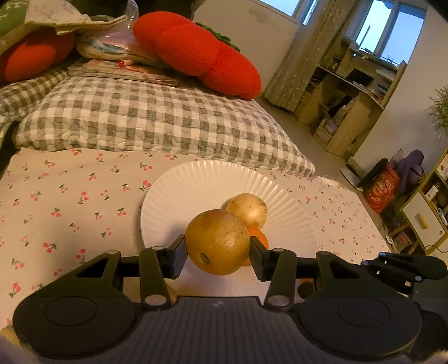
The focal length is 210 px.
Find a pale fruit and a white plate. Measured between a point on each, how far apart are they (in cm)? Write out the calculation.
Pale fruit: pixel (217, 237), depth ~ 12.7 cm
White plate: pixel (192, 188), depth ~ 25.3 cm
Difference across the image ~ 4.4 cm
Depth difference = 25.3 - 12.7 = 12.6 cm
Straight-line distance = sqrt(difference across the image**2 + depth difference**2) = sqrt(4.4**2 + 12.6**2) = 13.3 cm
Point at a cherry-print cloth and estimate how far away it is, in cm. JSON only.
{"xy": [69, 206], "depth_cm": 20.1}
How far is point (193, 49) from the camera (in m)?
0.327
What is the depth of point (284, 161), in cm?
41.4
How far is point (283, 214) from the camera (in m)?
0.274
